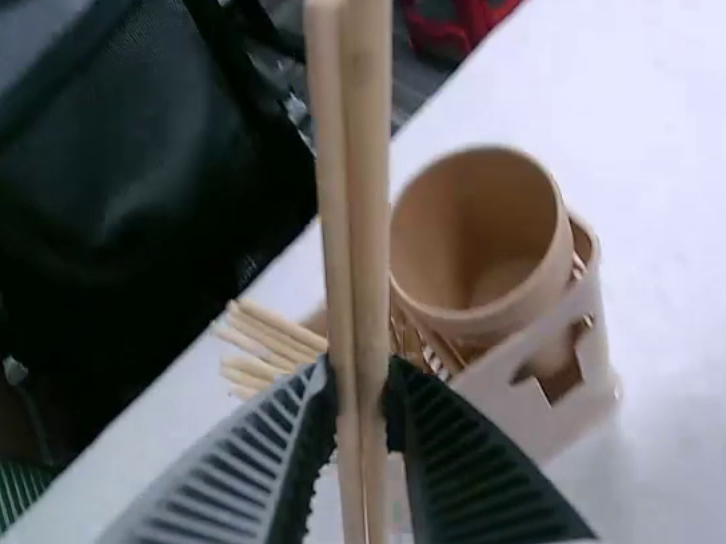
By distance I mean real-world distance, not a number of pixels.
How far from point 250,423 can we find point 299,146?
698 millimetres

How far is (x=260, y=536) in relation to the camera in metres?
0.084

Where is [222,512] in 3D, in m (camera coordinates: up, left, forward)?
(-0.035, 0.020, 0.088)

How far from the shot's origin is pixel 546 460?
0.350 meters

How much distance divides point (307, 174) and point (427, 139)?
0.333 m

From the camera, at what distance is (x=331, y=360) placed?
130mm

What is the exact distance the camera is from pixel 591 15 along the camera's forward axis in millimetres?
494

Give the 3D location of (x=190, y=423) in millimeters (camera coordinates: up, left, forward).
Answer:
(-118, 135, 478)

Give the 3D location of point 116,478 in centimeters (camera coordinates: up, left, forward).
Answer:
(-16.2, 19.4, 48.4)

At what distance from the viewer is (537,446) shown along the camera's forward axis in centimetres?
33.0

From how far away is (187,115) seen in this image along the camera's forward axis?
2.180 feet

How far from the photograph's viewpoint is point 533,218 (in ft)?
0.853

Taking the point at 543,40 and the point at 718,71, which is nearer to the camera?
the point at 718,71

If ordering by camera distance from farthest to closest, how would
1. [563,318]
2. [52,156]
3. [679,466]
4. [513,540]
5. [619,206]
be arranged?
[52,156] → [619,206] → [679,466] → [563,318] → [513,540]

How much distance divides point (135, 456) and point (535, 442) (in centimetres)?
32.2

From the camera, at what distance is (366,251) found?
115 millimetres

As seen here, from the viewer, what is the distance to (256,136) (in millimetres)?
756

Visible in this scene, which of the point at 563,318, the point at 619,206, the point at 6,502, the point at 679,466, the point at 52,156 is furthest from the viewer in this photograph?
the point at 6,502

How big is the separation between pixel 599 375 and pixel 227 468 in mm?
264

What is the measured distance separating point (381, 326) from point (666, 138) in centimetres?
36.9

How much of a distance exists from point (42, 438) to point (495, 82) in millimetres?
1123

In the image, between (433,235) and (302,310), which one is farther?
(302,310)
